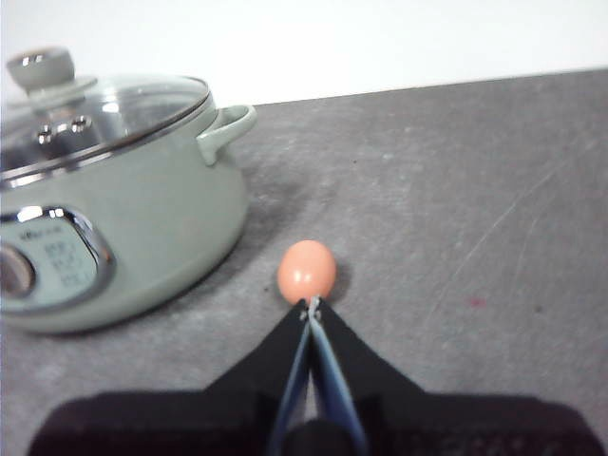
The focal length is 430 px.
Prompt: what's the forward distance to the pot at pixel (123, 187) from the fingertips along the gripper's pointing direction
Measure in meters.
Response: approx. 0.161 m

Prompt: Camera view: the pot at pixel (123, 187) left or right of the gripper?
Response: left

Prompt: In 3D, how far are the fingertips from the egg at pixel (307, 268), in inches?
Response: approx. 6.9 in

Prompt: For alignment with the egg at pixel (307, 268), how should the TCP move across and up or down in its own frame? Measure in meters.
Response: 0.003 m to the left, 0.067 m down

